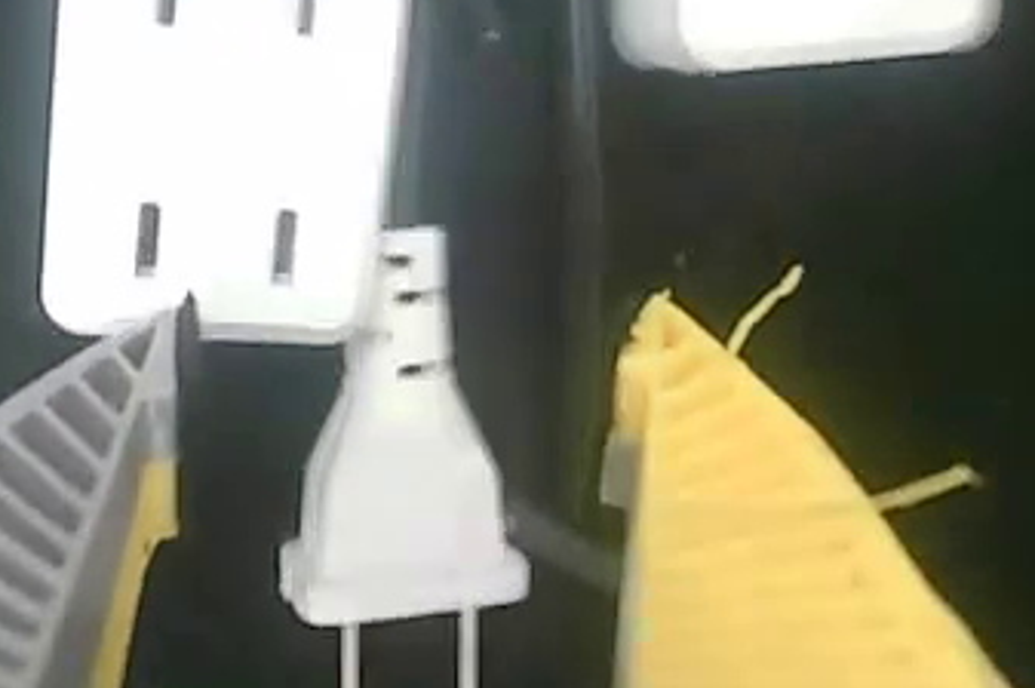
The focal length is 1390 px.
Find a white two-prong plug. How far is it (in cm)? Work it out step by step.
Pixel: (400, 486)
Edges: (303, 510), (494, 461)
Size in pixels = sqrt((494 - 303)**2 + (510 - 461)**2) = 197 px
Physical size ~ 1.9 cm
Distance from the camera = focal length * physical size / size in pixels = 1390 * 1.9 / 197 = 13.4 cm
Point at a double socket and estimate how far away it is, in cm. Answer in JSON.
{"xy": [225, 72], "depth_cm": 11.6}
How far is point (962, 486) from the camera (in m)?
0.153
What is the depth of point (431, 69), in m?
0.136
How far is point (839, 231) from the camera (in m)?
0.146
